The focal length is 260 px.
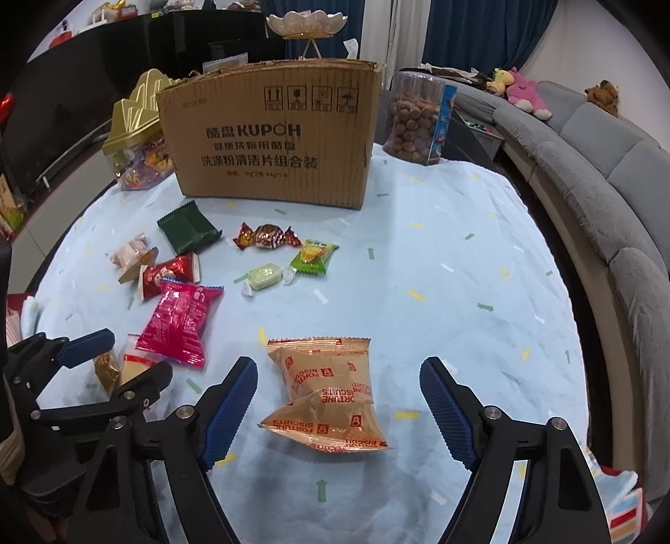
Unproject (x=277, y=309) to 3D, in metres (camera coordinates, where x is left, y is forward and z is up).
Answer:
(0.047, 0.193, -0.016)

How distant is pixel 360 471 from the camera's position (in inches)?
4.95

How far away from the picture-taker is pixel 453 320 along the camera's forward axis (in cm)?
19.1

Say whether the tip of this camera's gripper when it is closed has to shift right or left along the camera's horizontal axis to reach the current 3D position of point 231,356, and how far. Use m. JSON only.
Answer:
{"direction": "left", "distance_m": 0.077}

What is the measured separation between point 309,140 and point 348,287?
138mm

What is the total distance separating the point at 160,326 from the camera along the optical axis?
14.9 cm

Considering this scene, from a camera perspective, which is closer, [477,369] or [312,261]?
[477,369]

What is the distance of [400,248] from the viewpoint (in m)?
0.237

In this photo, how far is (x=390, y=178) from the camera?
31.4cm

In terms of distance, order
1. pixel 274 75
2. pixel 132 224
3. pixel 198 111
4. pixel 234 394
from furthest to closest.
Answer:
pixel 132 224 → pixel 198 111 → pixel 274 75 → pixel 234 394

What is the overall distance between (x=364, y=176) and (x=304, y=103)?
93 mm

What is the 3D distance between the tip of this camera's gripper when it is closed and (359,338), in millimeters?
43

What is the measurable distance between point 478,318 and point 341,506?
0.572ft

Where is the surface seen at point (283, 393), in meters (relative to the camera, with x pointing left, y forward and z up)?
(0.036, 0.155, -0.068)

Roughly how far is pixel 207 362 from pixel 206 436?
0.377ft

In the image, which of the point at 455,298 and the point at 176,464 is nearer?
the point at 176,464

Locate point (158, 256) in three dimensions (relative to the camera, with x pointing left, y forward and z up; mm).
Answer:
(189, 221, 33)

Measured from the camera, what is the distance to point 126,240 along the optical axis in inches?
9.34

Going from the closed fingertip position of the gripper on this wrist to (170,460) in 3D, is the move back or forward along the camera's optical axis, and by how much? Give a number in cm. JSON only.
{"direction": "back", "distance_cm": 8.1}

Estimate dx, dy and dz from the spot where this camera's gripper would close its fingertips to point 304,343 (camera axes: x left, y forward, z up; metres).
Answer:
(0.022, 0.024, 0.003)

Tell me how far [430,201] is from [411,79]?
18.2cm

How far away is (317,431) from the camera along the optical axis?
0.374 feet

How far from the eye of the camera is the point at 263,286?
0.660 ft

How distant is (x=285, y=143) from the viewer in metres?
0.212

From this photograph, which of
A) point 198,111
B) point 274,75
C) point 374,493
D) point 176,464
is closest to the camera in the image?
point 176,464

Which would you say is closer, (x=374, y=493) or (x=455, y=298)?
(x=374, y=493)

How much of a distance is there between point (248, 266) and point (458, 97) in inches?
74.45
